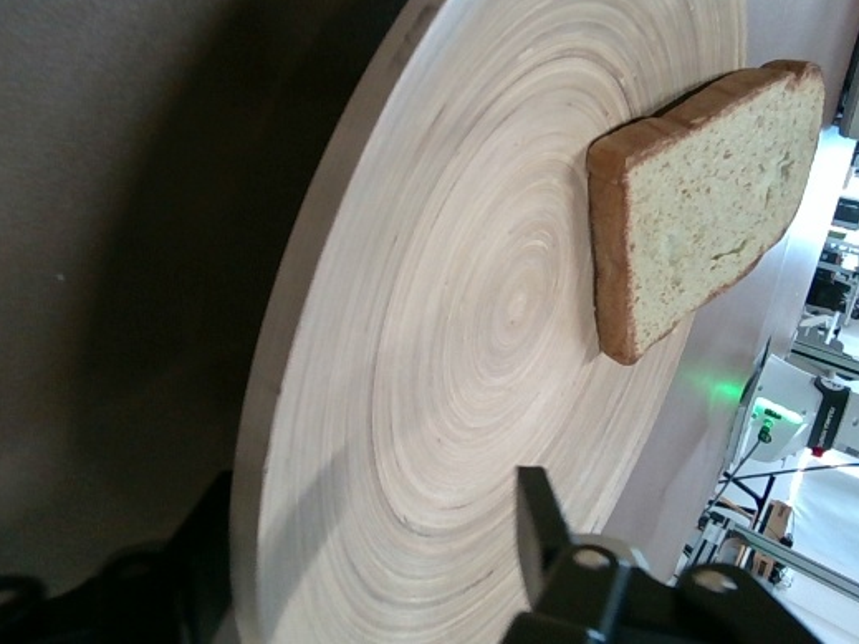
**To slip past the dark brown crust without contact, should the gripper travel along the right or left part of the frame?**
Left.

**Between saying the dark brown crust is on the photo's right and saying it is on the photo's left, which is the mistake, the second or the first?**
The second.

